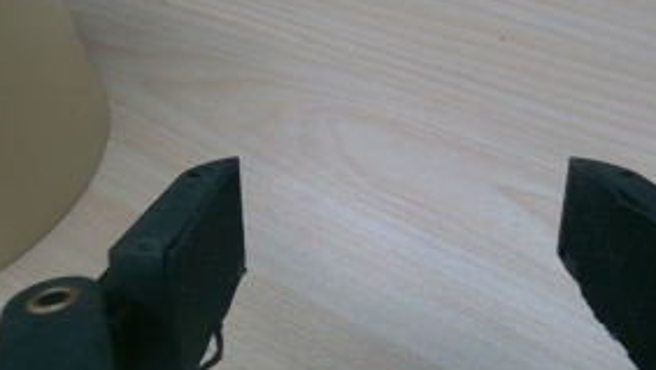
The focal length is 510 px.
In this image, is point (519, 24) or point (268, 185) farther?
point (519, 24)

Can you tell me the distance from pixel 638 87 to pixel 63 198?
0.234m

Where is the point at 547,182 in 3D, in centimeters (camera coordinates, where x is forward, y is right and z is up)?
(18.3, 8.2, 0.1)

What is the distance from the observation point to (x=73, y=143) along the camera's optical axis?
0.592 feet

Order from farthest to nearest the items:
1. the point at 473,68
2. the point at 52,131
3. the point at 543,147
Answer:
1. the point at 473,68
2. the point at 543,147
3. the point at 52,131

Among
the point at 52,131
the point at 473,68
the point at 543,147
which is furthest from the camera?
the point at 473,68

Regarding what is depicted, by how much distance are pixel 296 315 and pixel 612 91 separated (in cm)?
16.3

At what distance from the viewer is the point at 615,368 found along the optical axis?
144 millimetres

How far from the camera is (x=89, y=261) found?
17.4cm

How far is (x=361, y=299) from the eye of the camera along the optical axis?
16.1 centimetres

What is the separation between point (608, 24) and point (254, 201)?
19.1 cm

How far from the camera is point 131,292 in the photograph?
69 millimetres

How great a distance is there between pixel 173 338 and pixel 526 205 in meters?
0.142

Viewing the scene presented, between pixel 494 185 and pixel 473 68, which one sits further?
pixel 473 68

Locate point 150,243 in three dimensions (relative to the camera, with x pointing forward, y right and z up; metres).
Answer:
(0.070, -0.024, -0.008)

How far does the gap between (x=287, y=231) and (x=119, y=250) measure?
0.360ft

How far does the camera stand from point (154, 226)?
7.4 cm

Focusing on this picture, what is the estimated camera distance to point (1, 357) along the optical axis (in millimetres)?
57

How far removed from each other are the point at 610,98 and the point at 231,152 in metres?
0.160

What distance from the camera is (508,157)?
7.54 inches

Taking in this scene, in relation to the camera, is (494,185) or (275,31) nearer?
(494,185)

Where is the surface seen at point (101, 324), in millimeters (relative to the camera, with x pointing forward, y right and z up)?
(61, -26, -16)

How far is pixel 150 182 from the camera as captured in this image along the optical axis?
0.631 feet
